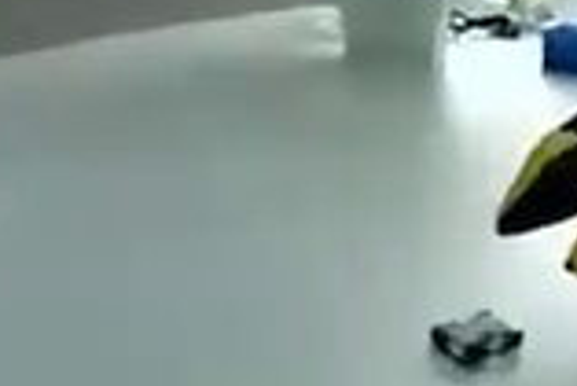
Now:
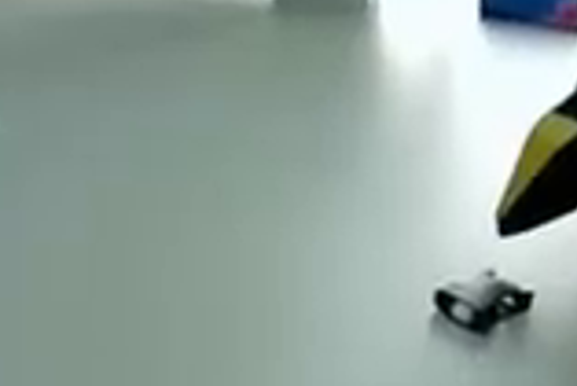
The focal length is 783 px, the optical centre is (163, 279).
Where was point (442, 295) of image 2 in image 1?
[438, 332]
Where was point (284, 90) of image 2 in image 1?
[335, 143]
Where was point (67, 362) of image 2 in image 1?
[101, 378]
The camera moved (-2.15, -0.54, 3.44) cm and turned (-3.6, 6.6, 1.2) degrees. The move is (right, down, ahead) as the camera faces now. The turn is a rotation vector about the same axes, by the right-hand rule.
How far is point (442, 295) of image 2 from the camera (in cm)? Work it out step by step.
Match in image 1: (438, 332)
Lens distortion: too large to triangulate
Depth ≈ 22.6 cm
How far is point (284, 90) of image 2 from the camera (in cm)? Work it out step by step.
Match in image 1: (335, 143)
Lens distortion: too large to triangulate
Depth ≈ 47.1 cm
